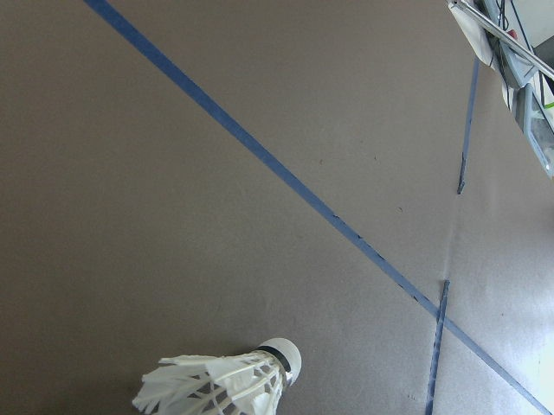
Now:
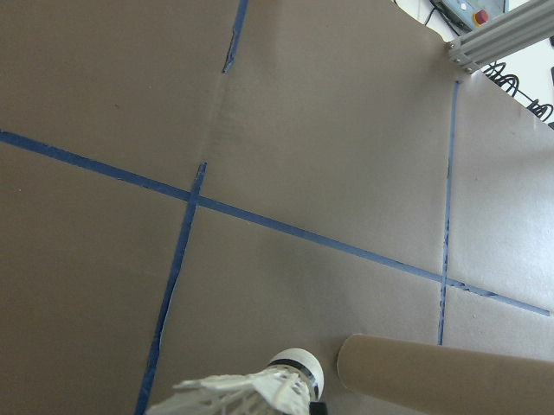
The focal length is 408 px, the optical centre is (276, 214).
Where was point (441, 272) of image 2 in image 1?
out of view
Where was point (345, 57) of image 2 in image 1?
[516, 200]
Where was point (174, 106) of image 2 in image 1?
[431, 219]
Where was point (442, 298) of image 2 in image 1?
out of view
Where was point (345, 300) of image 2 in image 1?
out of view
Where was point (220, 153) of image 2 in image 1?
[454, 273]
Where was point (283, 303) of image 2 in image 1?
out of view
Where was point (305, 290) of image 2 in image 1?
out of view
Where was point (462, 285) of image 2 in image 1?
out of view
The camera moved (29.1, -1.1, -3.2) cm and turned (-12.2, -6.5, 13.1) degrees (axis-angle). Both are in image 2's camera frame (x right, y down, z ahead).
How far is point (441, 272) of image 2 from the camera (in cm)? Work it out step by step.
In image 1: out of view, so can't triangulate
Depth ~ 59.7 cm
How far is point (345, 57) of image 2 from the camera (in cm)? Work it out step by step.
In image 1: (516, 200)
Lens distortion: small
With the camera's turn undone = (516, 200) rotated by (12.2, 6.5, -13.1) degrees = (575, 39)
Parallax in x = 575 - 345 = 230 px
Pixels from centre = 575 - 276 = 299 px
Depth = (focal length * move right - pixels from centre * move ahead) / parallax = (408 * 29.1 - 299 * (-3.2)) / 230 = (11872.8 - (-956.8)) / 230 = 12829.6 / 230 = 55.8 cm
